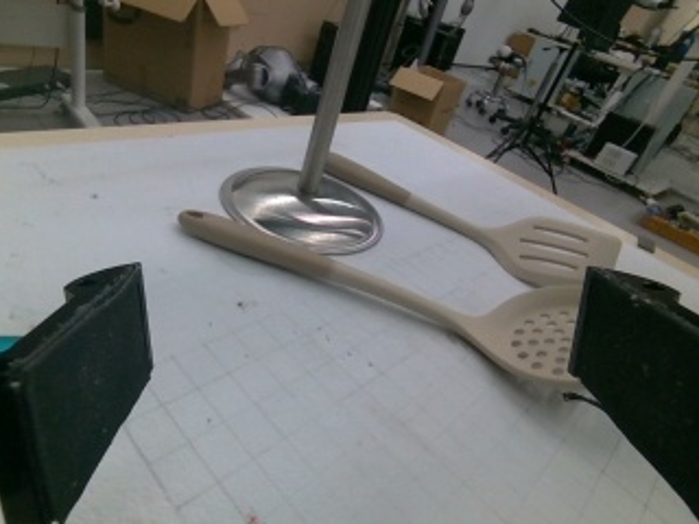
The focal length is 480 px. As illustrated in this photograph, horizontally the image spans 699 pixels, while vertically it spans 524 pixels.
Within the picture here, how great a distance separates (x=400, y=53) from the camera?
3605 mm

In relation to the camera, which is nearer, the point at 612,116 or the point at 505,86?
the point at 612,116

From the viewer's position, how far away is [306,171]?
1.363 ft

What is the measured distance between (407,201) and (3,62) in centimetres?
228.4

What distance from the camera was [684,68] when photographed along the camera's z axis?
3.211 metres

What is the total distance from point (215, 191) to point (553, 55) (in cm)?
385.2

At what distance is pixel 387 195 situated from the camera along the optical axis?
493 mm

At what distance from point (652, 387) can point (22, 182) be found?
1.308 ft

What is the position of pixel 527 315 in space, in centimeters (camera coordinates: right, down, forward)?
(13.1, 4.0, 36.2)

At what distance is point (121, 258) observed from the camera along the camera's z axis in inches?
11.81

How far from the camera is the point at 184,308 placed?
0.921 ft

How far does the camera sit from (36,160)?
0.365m

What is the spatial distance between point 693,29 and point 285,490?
4.013 m

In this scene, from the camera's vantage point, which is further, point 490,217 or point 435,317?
point 490,217

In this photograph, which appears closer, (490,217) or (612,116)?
(490,217)

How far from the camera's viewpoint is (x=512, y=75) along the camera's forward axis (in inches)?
146.55

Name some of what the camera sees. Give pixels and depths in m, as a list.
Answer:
- stand (302, 208): 0.416 m

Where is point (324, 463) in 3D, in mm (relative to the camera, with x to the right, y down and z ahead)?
(-13, 97, 226)
